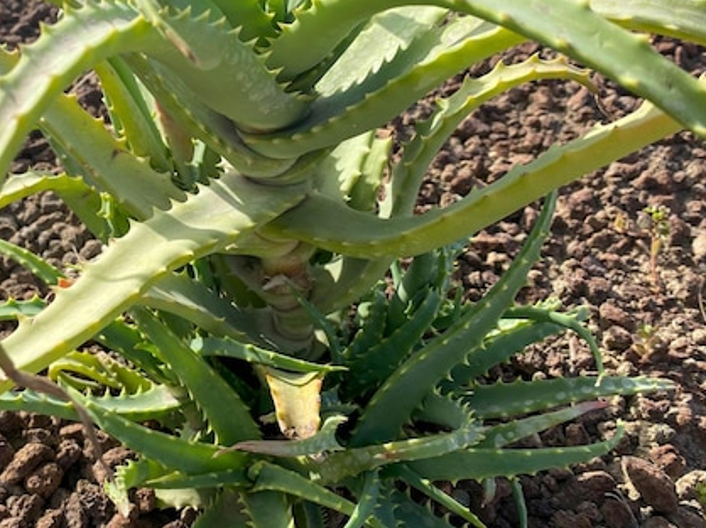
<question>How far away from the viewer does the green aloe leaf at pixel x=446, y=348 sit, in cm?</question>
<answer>approximately 83.2 cm</answer>
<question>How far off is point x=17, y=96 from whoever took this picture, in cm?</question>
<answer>approximately 66.6 cm</answer>
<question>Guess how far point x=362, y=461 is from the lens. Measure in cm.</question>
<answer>approximately 82.1 cm</answer>
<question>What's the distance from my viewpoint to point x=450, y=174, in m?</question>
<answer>approximately 1.061 m</answer>
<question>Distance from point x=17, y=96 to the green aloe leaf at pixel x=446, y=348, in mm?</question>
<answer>approximately 309 mm</answer>
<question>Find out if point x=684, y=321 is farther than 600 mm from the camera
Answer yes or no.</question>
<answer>yes</answer>
